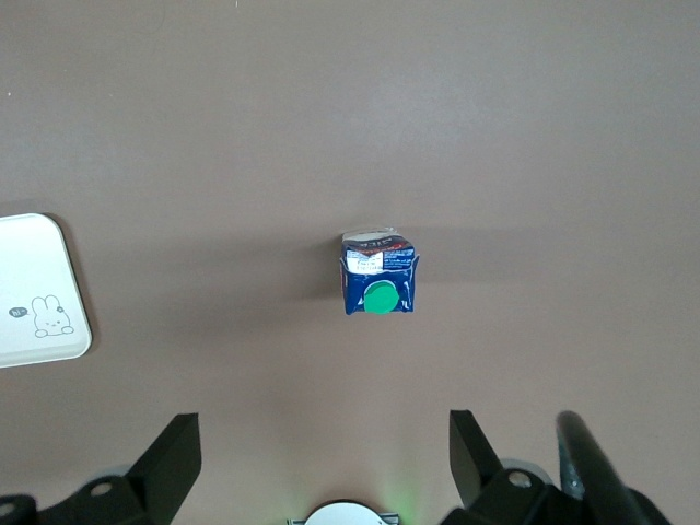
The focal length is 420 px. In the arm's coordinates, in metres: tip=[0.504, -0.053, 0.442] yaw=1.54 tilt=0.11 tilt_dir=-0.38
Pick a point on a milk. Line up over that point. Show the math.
Milk: pixel (377, 284)
Spot straight below the gripper: (347, 271)
Gap right in the picture ≈ 0.028 m
Gap up in the picture ≈ -0.012 m
Picture right, in the arm's axes = (cos(yaw), sin(yaw)) = (cos(1.54), sin(1.54)) = (0.031, 1.000)
Picture up, in the arm's axes = (-sin(yaw), cos(yaw)) = (-1.000, 0.031)
Move = gap right × picture right + gap up × picture up = 0.028 × (0.031, 1.000) + (-0.012) × (-1.000, 0.031) = (0.013, 0.028) m
Goal = tip + move = (0.504, -0.053) + (0.013, 0.028) = (0.517, -0.025) m
Distance to move = √(0.013² + 0.028²) = 0.031 m
Lined up to begin with (within 0.02 m)? 0.031 ≥ 0.02, so no
